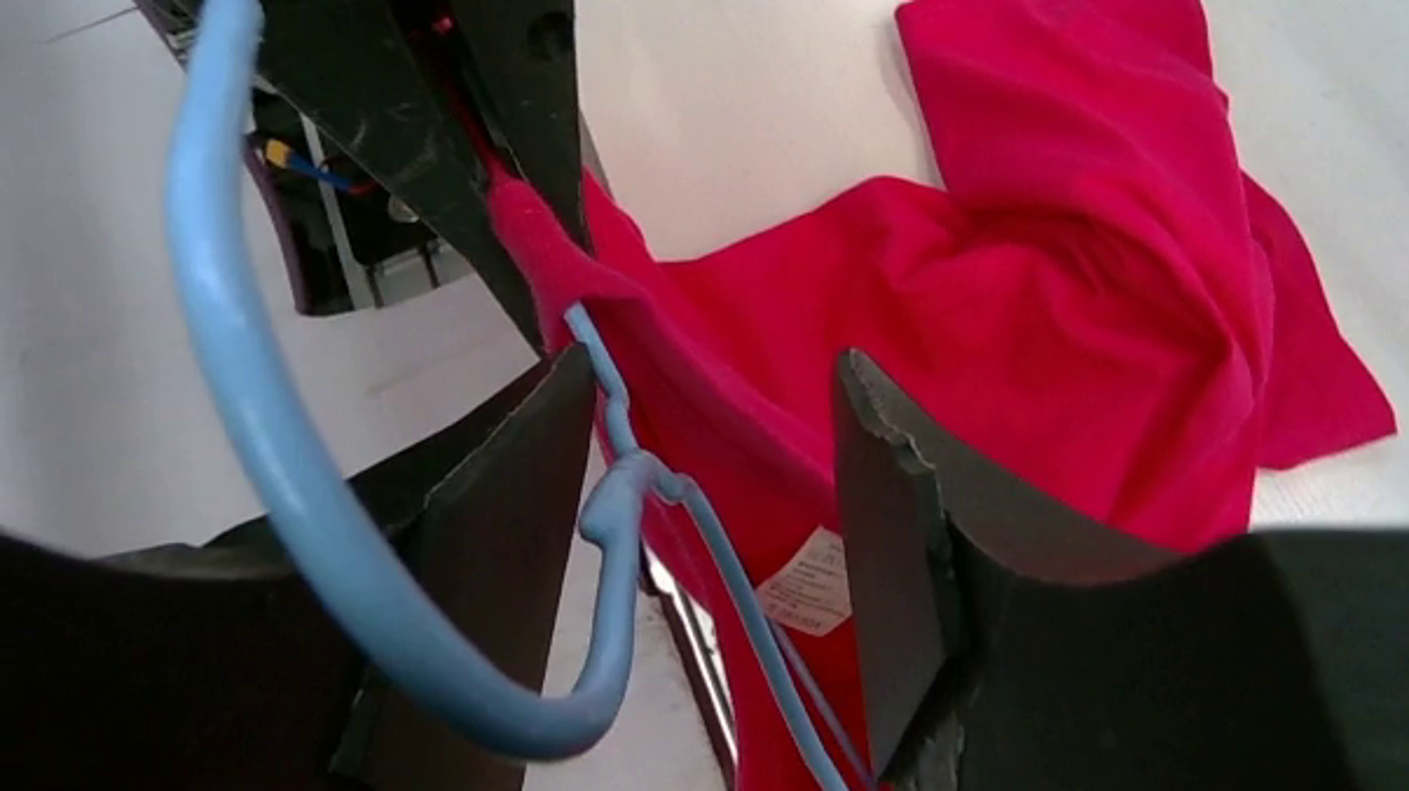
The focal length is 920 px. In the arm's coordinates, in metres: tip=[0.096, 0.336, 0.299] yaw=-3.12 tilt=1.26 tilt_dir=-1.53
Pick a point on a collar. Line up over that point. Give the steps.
Collar: pixel (544, 251)
Going straight down, the gripper lands at: (724, 398)
Gap right in the picture ≈ -0.029 m
Gap up in the picture ≈ 0.022 m
Picture right, in the arm's axes = (cos(yaw), sin(yaw)) = (cos(-3.12), sin(-3.12)) = (-1.000, -0.022)
Picture up, in the arm's axes = (-sin(yaw), cos(yaw)) = (0.022, -1.000)
Move = gap right * picture right + gap up * picture up = -0.029 * (-1.000, -0.022) + 0.022 * (0.022, -1.000) = (0.029, -0.021) m
Target = tip + move = (0.096, 0.336) + (0.029, -0.021) = (0.125, 0.315) m
Distance to move = sqrt(0.029^2 + (-0.021)^2) = 0.036 m
Already lined up (within 0.02 m)? 0.036 >= 0.02, so no
